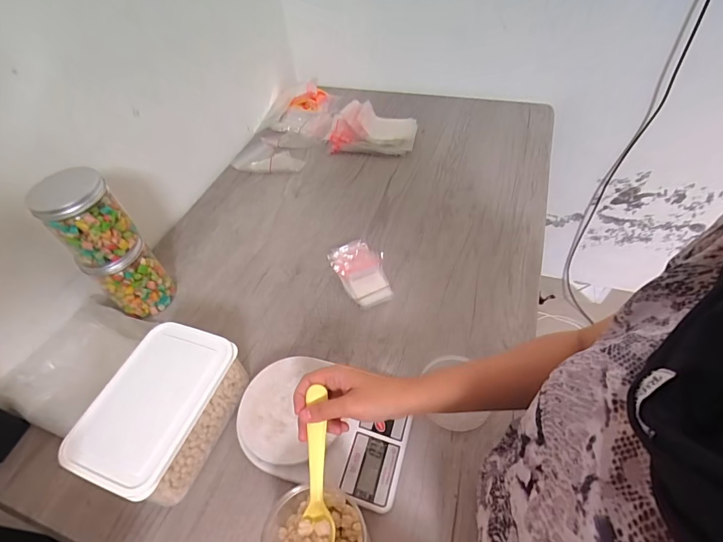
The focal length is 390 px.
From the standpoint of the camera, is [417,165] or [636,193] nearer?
[417,165]

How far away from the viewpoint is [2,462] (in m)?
0.52

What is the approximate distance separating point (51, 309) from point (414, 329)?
554 mm

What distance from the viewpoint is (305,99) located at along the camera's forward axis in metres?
1.03

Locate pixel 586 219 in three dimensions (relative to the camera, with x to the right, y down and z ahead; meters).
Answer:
(0.695, -0.158, 1.212)

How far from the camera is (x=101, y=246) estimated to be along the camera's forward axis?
1.761ft

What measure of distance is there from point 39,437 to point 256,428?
31.9 centimetres

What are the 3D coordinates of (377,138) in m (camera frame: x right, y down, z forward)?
(0.037, -0.298, 0.887)

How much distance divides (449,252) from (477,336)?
0.17 metres

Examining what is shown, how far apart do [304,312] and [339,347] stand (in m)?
0.09

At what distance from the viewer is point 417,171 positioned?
81.4 centimetres

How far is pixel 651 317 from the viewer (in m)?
0.28

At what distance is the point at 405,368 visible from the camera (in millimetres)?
547

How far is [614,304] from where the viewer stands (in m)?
1.44

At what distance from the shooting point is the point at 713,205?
105.4cm

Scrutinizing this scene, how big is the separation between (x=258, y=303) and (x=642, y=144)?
99.1 centimetres

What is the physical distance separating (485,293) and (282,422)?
1.187 feet

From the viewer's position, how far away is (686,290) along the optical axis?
258mm

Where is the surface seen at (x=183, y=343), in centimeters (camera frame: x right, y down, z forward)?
(-22.5, 9.2, 49.8)

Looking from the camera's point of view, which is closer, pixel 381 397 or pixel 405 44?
pixel 381 397

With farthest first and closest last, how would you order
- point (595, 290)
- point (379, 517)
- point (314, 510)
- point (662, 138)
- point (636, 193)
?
point (595, 290), point (636, 193), point (662, 138), point (379, 517), point (314, 510)

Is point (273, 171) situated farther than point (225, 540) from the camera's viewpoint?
Yes

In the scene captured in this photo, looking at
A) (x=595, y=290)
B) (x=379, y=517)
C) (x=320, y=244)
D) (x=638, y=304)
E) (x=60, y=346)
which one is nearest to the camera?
(x=638, y=304)
